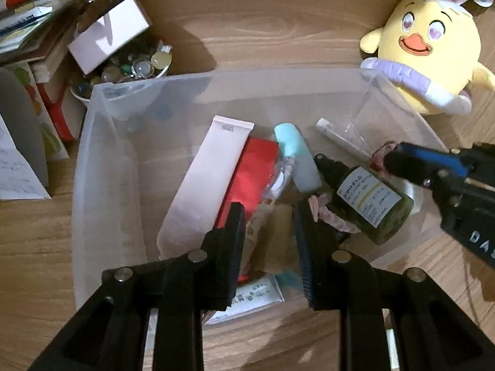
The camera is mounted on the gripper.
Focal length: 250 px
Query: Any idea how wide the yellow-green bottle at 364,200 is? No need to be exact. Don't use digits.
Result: four centimetres
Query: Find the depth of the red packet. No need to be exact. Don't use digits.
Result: eighteen centimetres
